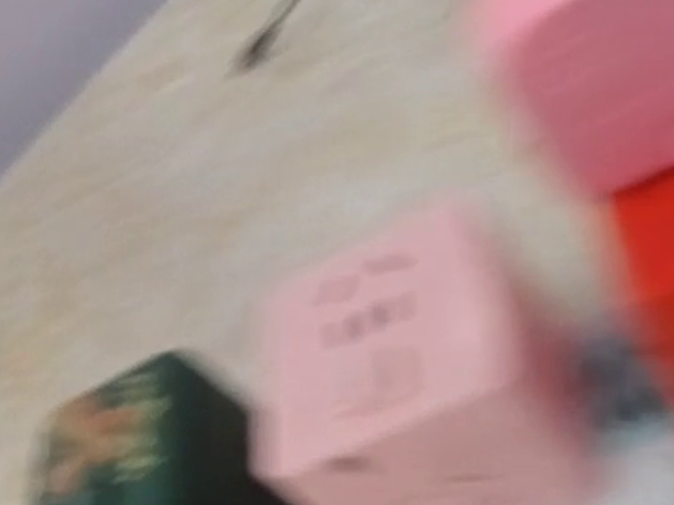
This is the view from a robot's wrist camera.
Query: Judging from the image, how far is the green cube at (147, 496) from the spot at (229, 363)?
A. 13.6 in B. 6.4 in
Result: B
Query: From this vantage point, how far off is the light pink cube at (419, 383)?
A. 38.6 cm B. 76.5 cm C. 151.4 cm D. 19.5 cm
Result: D
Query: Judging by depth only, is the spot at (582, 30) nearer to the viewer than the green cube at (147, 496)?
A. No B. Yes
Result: B
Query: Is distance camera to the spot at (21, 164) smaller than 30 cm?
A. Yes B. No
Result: B
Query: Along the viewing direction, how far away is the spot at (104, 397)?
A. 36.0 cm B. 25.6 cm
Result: B
